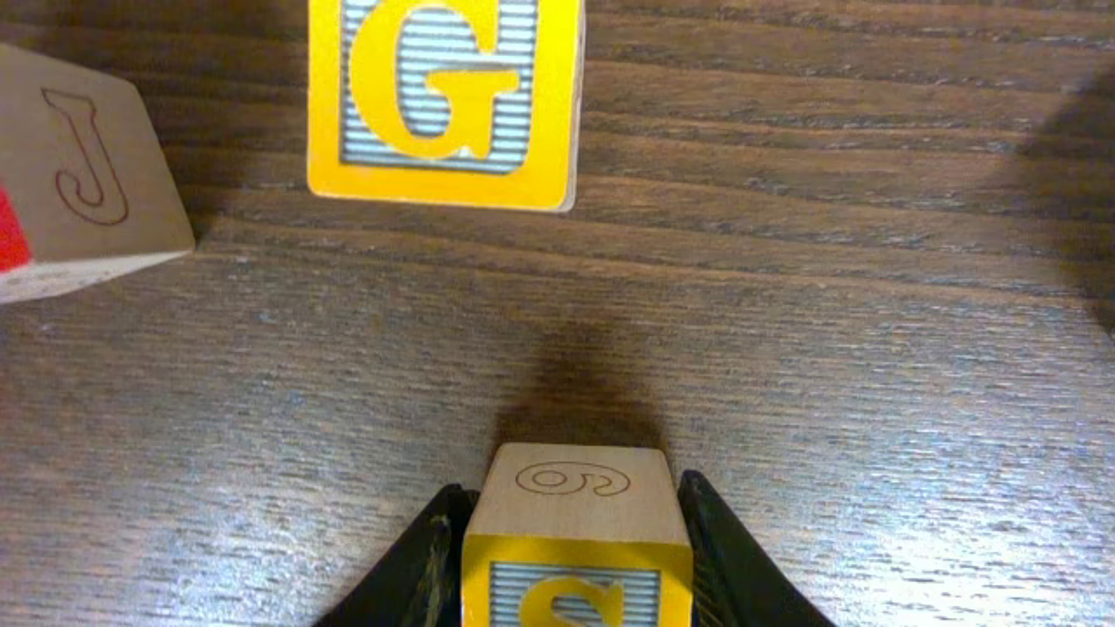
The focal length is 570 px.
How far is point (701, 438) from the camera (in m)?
0.103
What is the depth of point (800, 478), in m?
0.103
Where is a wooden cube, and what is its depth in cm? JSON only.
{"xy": [579, 554], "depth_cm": 7.1}
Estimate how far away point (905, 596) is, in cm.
10.5
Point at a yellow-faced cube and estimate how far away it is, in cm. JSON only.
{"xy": [408, 60], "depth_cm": 6.8}
